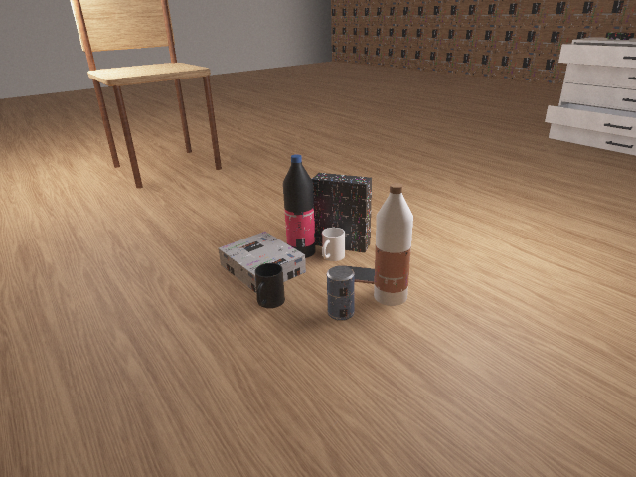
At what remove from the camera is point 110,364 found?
98.3cm

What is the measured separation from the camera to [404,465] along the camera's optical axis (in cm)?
74.5

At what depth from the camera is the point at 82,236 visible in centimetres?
156.0

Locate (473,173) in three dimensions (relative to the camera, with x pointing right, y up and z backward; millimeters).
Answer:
(698, 292, -2002)

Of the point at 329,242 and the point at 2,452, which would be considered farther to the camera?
the point at 329,242

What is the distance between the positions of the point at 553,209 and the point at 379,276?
897 millimetres

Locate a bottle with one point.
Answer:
(393, 248)

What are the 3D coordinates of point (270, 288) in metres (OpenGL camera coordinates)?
(-0.118, -0.126, -1.120)

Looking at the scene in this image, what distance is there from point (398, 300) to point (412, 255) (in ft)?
0.868

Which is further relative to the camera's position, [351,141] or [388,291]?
[351,141]

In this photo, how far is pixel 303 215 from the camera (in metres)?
1.304

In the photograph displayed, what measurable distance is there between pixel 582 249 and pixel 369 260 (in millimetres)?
656

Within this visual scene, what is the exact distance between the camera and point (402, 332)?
1.047 metres

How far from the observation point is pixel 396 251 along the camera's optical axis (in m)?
1.068

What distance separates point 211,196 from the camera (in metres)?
1.856

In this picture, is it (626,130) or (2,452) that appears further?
(626,130)

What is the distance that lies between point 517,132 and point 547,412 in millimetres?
2128

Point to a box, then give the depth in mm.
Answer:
[258,253], 1283 mm

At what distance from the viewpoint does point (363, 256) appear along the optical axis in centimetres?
136.8

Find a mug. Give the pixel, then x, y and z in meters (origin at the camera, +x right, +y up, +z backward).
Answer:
(333, 243), at (0.046, -0.016, -1.322)
